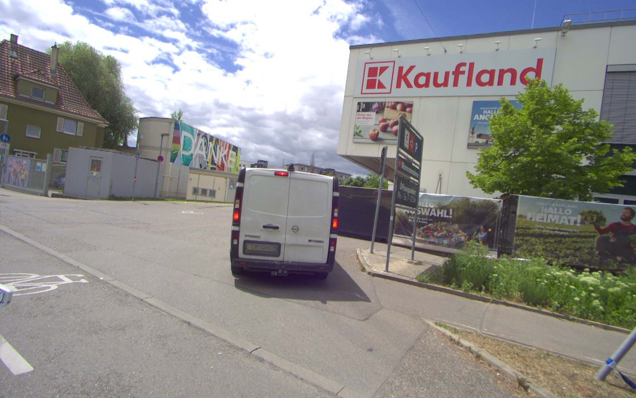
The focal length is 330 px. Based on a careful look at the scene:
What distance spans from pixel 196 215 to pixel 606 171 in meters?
16.1

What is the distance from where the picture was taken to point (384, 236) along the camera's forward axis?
12507 mm

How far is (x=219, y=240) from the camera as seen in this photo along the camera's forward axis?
9600 millimetres

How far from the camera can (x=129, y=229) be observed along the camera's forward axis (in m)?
9.90

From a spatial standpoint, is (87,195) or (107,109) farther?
(107,109)

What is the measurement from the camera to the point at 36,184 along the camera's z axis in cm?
1925

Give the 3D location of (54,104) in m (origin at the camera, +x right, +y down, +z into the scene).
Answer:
(-23.88, -8.93, 29.47)

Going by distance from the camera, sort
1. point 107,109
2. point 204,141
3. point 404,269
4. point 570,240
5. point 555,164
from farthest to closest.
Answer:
point 204,141
point 107,109
point 555,164
point 570,240
point 404,269

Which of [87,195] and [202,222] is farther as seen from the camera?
[87,195]

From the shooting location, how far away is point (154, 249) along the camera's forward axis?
293 inches

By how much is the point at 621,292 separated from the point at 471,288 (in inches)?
90.1

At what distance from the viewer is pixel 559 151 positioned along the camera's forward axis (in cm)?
1015

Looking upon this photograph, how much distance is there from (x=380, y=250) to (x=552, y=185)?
5.70 metres

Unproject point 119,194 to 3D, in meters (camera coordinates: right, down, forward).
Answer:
(-11.62, -0.76, 18.97)

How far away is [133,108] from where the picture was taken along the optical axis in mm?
47458

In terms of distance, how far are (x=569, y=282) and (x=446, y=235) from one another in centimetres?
528

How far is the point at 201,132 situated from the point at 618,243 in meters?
51.8

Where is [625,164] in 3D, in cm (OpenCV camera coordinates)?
(1018, -140, 1087)

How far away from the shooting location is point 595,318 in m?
5.25

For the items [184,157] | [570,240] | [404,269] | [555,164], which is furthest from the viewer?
[184,157]

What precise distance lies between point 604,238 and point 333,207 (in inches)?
342

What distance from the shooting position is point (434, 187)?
62.2 feet

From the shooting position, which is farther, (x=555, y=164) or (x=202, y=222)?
(x=202, y=222)
